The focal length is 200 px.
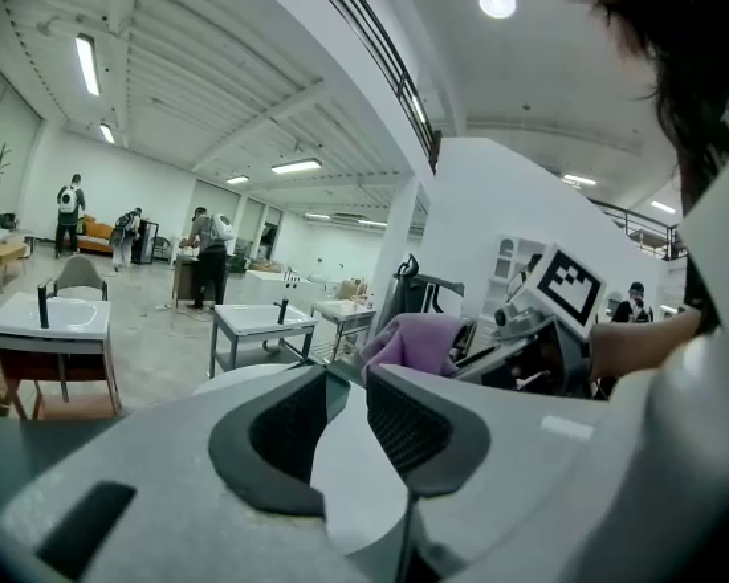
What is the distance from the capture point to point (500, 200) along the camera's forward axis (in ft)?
8.587

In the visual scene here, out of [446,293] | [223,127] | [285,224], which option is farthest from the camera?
[285,224]

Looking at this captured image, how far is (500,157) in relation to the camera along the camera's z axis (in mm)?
2592

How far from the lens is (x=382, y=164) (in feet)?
9.506

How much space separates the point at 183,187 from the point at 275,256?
10.635 feet

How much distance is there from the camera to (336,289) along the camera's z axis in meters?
5.463

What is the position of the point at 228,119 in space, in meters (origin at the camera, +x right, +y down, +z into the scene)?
(-2.029, -2.550, 1.972)

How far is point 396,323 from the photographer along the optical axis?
0.628ft

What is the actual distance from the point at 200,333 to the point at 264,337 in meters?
1.609

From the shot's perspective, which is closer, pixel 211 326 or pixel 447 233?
pixel 211 326

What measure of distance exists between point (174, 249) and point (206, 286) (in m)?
3.079

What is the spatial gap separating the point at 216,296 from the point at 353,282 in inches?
133.87

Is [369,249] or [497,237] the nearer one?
[497,237]

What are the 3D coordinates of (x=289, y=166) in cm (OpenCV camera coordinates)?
(-122.8, -206.3, 279.0)

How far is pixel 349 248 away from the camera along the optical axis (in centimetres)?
537.0

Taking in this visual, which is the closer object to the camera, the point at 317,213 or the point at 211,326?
the point at 211,326

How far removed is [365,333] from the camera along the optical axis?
2734 millimetres

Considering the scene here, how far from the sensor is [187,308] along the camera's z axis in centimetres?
244.8

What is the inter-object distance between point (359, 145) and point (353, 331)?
256.5 centimetres

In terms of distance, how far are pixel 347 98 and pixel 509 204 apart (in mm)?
2713

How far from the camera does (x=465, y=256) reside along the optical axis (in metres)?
2.865

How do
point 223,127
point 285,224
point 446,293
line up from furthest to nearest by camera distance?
point 285,224 > point 223,127 > point 446,293

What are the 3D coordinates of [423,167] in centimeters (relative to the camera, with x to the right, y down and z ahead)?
(89.6, -179.8, 257.0)
